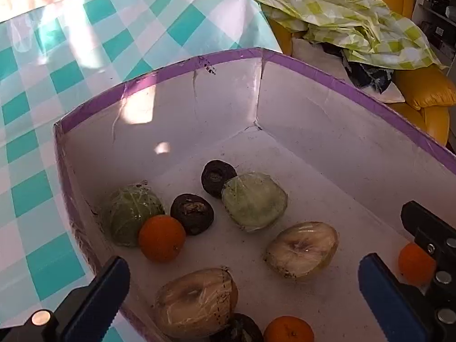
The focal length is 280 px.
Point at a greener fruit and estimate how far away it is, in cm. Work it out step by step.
Pixel: (254, 199)
Opposite edges: (231, 178), (274, 221)
Size in pixels = √((274 - 231)² + (221 - 178)²) = 61 px
Real size ≈ 5.7 cm
Depth = focal length · real size / size in pixels = 280 · 5.7 / 61 = 26.2 cm
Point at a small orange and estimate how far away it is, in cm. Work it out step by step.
Pixel: (161, 238)
Opposite edges: (140, 228), (181, 248)
Size in pixels = √((181 - 140)² + (248 - 228)²) = 46 px
Real size ≈ 3.7 cm
Depth = focal length · real size / size in pixels = 280 · 3.7 / 46 = 22.5 cm
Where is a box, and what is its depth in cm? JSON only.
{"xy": [348, 161], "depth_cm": 29.2}
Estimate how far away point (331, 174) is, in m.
0.318
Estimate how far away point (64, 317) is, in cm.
6.3
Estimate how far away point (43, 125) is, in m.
0.349
